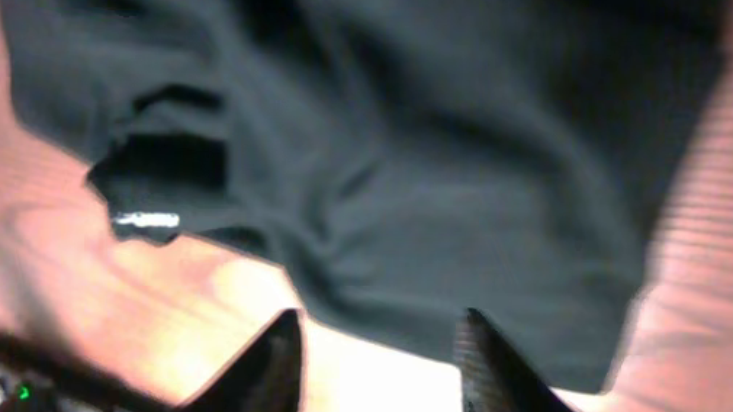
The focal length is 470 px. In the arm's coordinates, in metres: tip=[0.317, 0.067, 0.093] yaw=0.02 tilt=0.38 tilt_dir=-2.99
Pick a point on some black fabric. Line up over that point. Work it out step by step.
Black fabric: pixel (394, 90)
Where the gripper would land: (464, 184)
Gap right in the picture ≈ -0.026 m
Gap up in the picture ≈ 0.029 m
Picture right, in the arm's axes = (cos(yaw), sin(yaw)) = (cos(0.02), sin(0.02)) = (1.000, 0.020)
Picture up, in the arm's axes = (-sin(yaw), cos(yaw)) = (-0.020, 1.000)
Move = gap right × picture right + gap up × picture up = -0.026 × (1.000, 0.020) + 0.029 × (-0.020, 1.000) = (-0.027, 0.028) m
Target = tip + move = (0.317, 0.067) + (-0.027, 0.028) = (0.290, 0.095) m
Length of the move = √((-0.027)² + 0.028²) = 0.039 m
Lined up before moving (within 0.02 m)? 0.039 ≥ 0.02, so no
